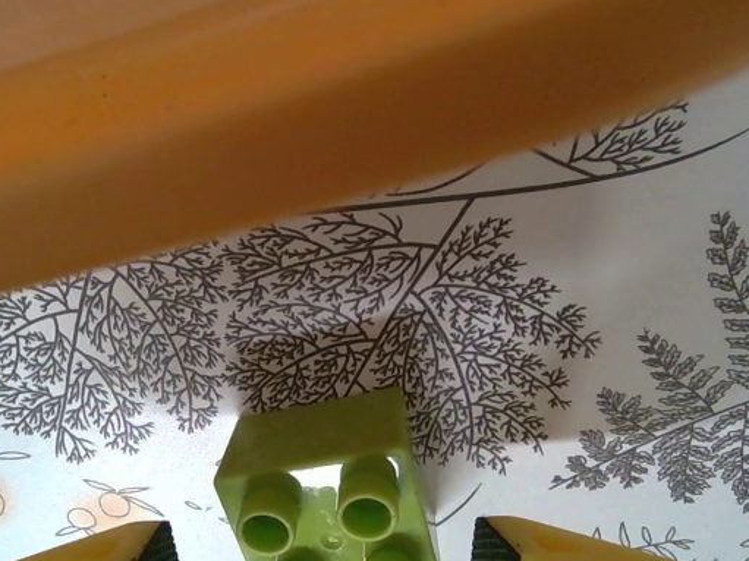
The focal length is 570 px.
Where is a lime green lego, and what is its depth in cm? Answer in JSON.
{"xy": [329, 517], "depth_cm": 9.3}
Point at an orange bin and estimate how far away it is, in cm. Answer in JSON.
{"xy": [213, 95], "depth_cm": 8.3}
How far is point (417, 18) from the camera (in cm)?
7.6
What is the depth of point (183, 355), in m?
0.105
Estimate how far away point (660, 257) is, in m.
0.090
